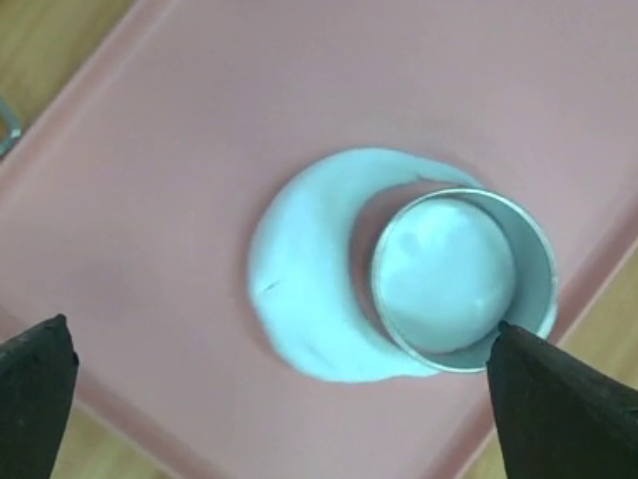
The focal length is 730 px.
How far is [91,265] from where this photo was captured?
11.22 inches

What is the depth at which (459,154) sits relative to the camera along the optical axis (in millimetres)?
309

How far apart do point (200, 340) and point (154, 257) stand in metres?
0.039

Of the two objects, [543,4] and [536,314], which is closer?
[536,314]

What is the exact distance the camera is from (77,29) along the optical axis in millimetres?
285

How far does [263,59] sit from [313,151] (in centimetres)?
4.3

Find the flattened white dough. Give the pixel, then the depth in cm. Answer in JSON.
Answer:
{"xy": [312, 270], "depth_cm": 28.2}

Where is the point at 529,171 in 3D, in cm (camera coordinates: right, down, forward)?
(9.0, -2.9, 31.5)

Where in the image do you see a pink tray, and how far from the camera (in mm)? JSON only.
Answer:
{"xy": [570, 61], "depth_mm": 317}

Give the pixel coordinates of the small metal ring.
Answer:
[543,287]

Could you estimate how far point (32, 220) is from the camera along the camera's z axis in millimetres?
281

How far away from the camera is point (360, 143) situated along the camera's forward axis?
30.2cm

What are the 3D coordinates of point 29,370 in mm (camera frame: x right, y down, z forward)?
(-49, 22, 119)

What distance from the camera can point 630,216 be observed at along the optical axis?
0.323 meters

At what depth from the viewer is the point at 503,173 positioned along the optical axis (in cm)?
31.3

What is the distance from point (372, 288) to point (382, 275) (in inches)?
0.77

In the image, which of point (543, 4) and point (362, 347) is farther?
point (543, 4)

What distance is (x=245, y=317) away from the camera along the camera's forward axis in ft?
0.967

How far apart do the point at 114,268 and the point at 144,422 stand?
0.209ft
